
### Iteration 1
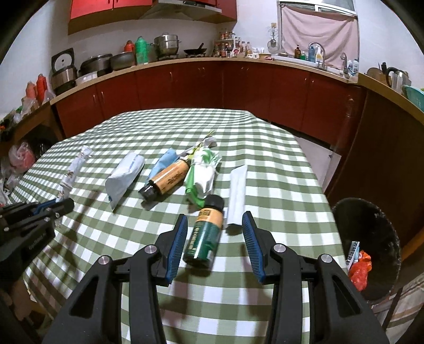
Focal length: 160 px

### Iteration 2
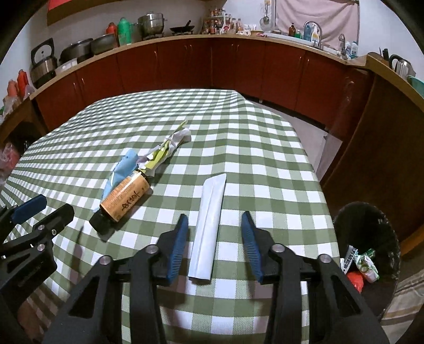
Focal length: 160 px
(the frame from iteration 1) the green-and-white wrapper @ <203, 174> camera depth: 6.9 inches
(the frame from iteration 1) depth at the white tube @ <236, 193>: 6.8 inches
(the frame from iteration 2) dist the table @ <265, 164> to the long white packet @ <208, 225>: 3.7 inches
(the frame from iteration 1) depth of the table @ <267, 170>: 8.4 inches
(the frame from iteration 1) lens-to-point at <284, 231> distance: 5.7 inches
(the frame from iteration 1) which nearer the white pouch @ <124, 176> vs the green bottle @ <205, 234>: the green bottle
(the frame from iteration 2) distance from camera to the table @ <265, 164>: 6.7 inches
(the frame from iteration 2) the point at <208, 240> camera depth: 4.3 inches
